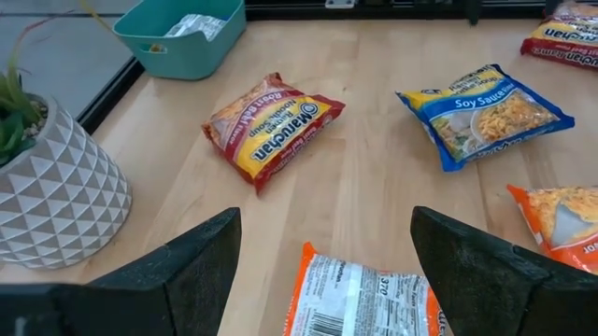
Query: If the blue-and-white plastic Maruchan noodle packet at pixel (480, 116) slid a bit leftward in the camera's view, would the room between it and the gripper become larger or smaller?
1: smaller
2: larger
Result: 1
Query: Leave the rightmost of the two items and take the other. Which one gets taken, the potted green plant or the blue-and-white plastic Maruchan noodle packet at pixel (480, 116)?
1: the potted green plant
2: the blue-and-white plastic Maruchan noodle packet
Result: 1
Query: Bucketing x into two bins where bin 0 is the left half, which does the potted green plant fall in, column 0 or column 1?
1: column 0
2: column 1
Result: 1
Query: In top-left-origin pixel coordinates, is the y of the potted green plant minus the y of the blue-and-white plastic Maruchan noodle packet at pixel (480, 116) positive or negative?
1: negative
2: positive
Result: 2
